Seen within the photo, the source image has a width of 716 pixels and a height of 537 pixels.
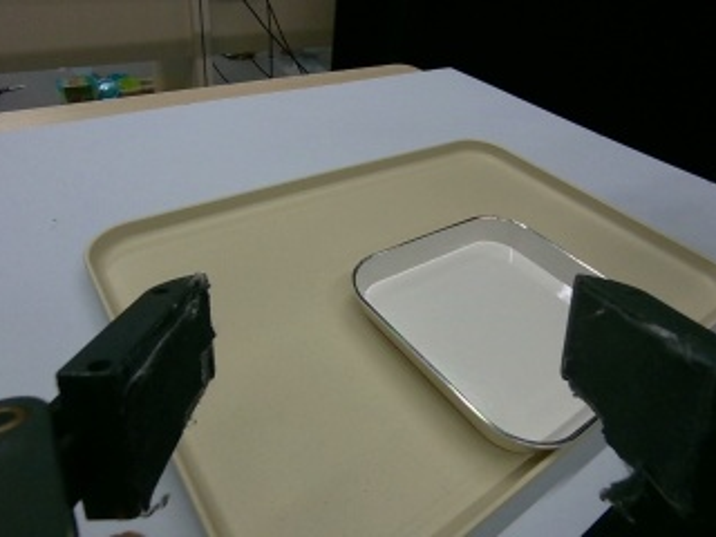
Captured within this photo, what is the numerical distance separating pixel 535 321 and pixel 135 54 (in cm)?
159.9

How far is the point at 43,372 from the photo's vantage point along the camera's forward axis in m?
0.237

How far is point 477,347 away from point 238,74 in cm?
183.8

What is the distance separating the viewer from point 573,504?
0.721ft

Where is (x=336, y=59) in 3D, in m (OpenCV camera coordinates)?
(-0.070, -0.682, 1.578)

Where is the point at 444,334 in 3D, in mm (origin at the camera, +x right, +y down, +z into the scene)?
(51, 39, 291)

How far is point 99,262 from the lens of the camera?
29.6cm

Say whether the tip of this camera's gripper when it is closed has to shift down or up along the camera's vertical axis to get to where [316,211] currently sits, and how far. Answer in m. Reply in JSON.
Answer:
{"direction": "up", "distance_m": 0.051}

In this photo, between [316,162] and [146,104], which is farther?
[146,104]

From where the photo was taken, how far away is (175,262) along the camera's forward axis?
30.8 centimetres

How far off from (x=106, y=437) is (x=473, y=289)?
0.284m

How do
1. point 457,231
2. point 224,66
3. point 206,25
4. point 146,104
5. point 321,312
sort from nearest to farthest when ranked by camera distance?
point 321,312 < point 457,231 < point 146,104 < point 206,25 < point 224,66

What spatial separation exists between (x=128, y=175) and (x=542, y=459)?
0.349 metres

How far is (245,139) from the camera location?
45.3 cm

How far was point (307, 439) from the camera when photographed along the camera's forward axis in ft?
0.751

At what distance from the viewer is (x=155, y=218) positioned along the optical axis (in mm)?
329

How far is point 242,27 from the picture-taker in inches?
66.47

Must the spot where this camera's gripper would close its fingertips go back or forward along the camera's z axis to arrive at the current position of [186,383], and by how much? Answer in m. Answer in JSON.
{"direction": "back", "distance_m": 0.030}

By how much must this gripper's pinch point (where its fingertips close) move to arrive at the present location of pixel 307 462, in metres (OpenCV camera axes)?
(-0.031, 0.081, 0.107)

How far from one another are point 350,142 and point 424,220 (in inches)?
5.57

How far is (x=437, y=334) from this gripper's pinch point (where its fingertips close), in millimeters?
184

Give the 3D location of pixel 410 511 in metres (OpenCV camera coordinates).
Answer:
(0.023, 0.105, 0.209)

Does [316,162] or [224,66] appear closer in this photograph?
[316,162]

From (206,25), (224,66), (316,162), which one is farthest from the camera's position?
(224,66)

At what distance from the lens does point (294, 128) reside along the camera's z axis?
486 millimetres

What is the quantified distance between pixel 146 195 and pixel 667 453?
1.206ft

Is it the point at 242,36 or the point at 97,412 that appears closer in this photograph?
the point at 97,412
